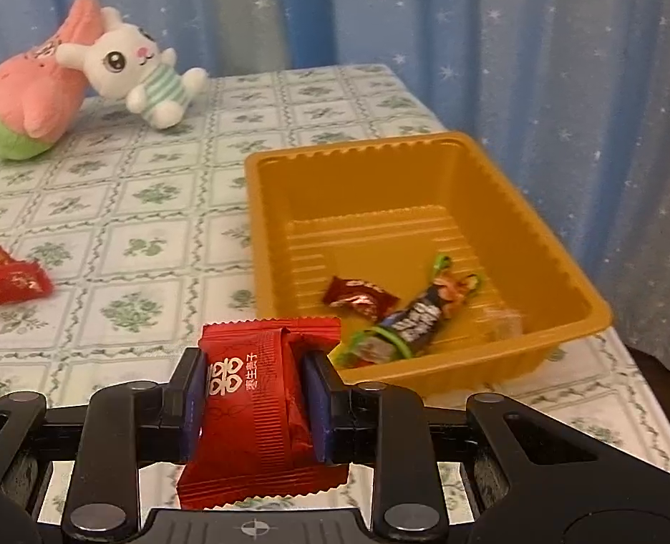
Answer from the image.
So which is further, the point at (282, 397) or the point at (64, 198)?
A: the point at (282, 397) B: the point at (64, 198)
B
what depth is the point at (56, 190) at
A: 119.3 cm B: 54.8 cm C: 25.2 cm
B
Along the viewing direction, how far away is the point at (79, 217)?
A: 50.3 cm B: 106.3 cm C: 11.3 cm D: 23.8 cm
A
Which lies at the greater depth: the point at (285, 82) or the point at (8, 114)?
A: the point at (8, 114) B: the point at (285, 82)
B
